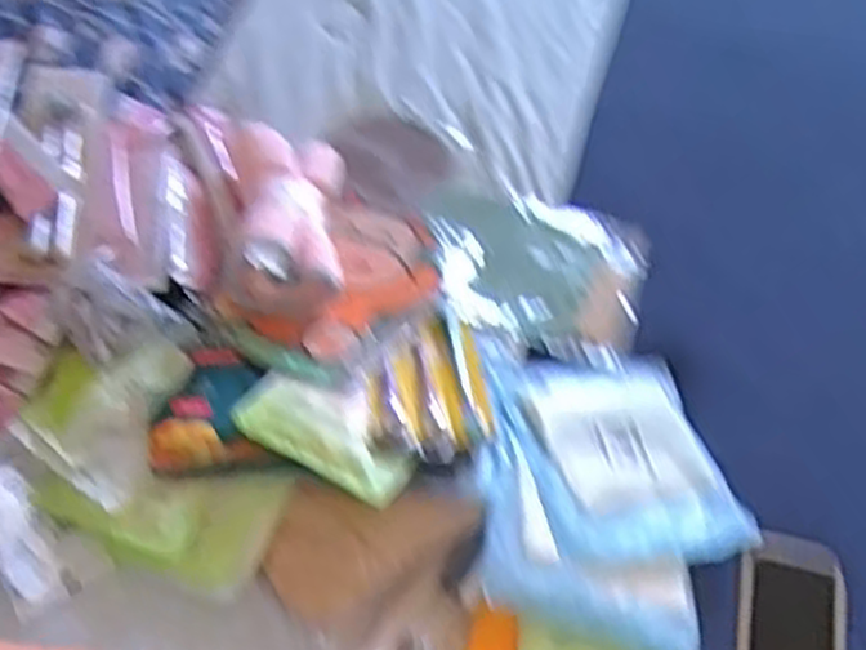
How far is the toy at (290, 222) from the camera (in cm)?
91.9
